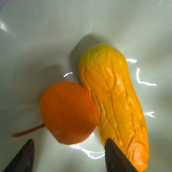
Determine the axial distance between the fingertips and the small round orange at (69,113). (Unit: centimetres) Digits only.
0.8
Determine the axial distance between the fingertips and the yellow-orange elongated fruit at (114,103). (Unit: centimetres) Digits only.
1.9
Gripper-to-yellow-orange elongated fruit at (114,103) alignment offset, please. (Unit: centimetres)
right by 3.9, up by 2.4
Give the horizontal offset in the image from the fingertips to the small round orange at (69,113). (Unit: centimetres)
right by 0.1
